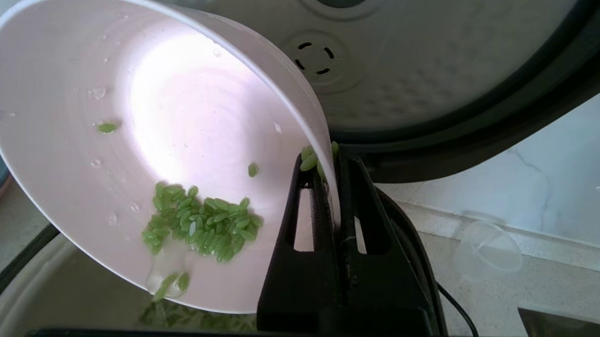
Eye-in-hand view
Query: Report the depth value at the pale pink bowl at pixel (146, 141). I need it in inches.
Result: about 6.6 in
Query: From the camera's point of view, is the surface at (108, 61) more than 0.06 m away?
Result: yes
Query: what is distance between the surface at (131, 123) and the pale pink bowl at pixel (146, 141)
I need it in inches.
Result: about 0.5 in
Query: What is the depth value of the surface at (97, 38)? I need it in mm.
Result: about 130 mm
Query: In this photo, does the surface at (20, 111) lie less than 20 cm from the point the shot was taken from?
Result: yes
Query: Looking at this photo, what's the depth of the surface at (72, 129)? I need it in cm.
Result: about 15.1 cm
